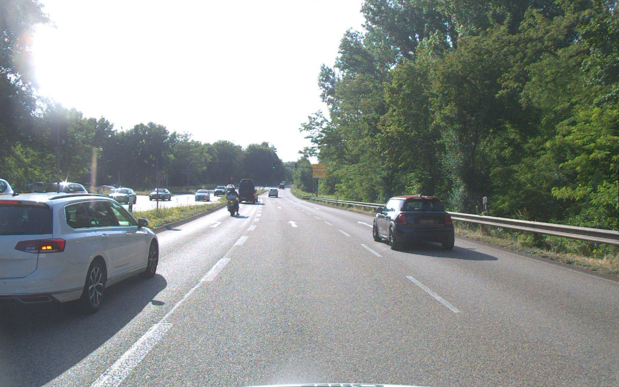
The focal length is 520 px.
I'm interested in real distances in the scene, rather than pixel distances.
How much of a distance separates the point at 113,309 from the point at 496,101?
65.8 ft

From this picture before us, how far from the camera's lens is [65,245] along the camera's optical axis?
5.78m

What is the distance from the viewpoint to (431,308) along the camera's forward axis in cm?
701

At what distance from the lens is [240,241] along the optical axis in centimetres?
1602

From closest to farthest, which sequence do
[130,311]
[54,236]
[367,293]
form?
[54,236]
[130,311]
[367,293]

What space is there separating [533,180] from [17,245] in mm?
30851

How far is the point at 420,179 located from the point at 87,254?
30812 millimetres

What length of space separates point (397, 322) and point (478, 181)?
66.6ft

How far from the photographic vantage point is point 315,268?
10.6 metres

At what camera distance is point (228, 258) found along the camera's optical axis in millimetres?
11875

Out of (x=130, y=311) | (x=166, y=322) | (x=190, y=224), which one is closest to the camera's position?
(x=166, y=322)

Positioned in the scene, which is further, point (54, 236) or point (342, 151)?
point (342, 151)

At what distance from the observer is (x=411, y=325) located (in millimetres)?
6088

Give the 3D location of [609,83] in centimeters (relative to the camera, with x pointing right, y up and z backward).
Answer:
(617, 213, -1087)

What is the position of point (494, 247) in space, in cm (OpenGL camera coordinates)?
(514, -156, -1484)

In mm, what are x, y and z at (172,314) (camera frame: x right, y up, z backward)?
(-1770, -1478, -6507)

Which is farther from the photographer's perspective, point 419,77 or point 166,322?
point 419,77

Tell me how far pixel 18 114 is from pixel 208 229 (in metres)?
20.8

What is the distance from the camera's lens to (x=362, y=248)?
1451 cm

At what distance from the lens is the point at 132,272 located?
8102mm

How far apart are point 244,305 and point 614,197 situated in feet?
43.8

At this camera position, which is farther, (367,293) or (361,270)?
(361,270)

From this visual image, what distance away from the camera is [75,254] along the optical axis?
594cm
